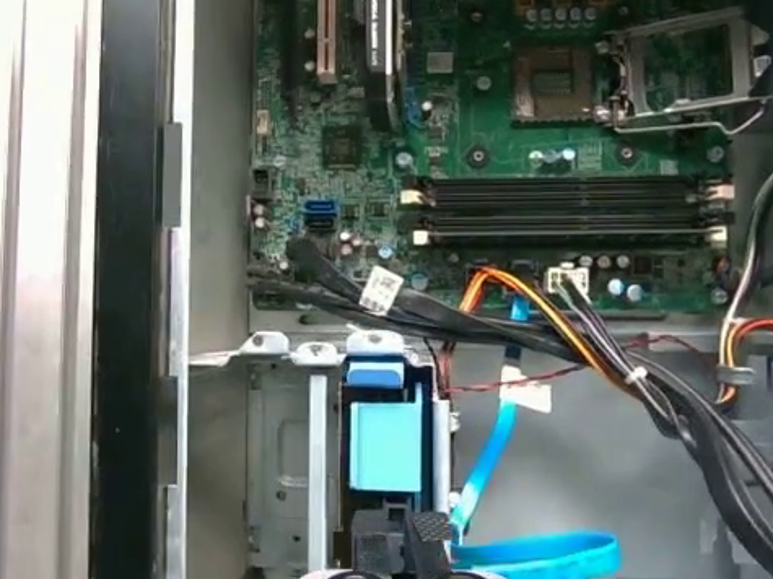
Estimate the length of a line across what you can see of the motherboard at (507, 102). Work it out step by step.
Actual size ≈ 24.7 cm
Opposite edges: (256, 97), (744, 107)
Size in pixels = √((744 − 256)² + (107 − 97)²) = 488 px
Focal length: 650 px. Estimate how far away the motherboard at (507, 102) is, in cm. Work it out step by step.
Distance from the camera = focal length × actual size ÷ size in pixels = 650 × 24.7 ÷ 488 = 32.9 cm
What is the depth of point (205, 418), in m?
0.288
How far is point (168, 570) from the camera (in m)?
0.191
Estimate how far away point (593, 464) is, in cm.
34.4
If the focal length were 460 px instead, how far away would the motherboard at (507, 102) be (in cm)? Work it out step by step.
Distance from the camera = focal length × actual size ÷ size in pixels = 460 × 24.7 ÷ 488 = 23.3 cm
